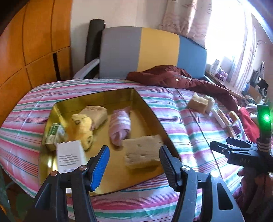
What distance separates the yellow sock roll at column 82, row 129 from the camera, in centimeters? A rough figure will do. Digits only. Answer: 20
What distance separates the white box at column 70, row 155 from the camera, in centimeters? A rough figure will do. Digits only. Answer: 15
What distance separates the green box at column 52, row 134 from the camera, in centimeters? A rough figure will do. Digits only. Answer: 20
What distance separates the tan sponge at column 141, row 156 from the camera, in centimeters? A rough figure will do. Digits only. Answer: 18
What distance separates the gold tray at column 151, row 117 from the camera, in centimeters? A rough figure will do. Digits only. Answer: 26
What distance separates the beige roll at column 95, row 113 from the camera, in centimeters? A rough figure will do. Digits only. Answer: 26
